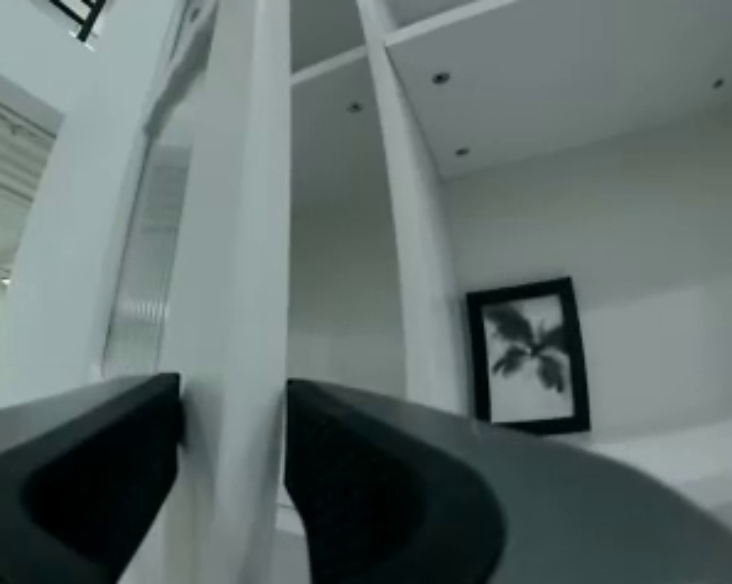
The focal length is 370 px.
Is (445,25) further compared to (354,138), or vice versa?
(354,138)

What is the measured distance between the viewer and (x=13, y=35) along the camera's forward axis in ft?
2.583

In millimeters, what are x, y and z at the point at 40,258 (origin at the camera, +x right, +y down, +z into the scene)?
(-998, -53, 862)

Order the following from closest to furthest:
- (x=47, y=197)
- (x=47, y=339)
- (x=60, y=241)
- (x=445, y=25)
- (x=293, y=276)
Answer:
1. (x=445, y=25)
2. (x=293, y=276)
3. (x=47, y=339)
4. (x=60, y=241)
5. (x=47, y=197)

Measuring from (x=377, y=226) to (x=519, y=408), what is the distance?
0.264 m

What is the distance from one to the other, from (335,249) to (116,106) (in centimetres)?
100.0

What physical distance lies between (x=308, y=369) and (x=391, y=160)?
31.7 cm

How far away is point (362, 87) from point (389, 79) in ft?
0.194

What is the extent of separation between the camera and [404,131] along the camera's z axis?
243 mm

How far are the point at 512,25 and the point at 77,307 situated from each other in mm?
956

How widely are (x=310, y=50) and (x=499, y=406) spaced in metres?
0.609

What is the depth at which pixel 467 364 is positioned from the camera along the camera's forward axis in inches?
15.39

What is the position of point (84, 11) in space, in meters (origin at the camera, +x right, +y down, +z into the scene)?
(-1.509, -1.578, 1.266)

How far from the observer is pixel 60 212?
0.883 meters

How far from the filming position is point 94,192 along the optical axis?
0.812 meters

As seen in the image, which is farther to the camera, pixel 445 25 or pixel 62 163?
pixel 62 163

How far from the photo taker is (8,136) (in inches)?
52.41

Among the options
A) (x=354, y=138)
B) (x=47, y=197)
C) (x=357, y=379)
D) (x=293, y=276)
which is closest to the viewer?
(x=354, y=138)

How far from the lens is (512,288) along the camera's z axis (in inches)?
16.64

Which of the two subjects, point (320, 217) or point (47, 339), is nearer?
point (320, 217)

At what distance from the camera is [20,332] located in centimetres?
80.9

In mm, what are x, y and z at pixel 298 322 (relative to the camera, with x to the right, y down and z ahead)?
(-87, 42, 498)

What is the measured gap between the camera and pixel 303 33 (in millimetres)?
531
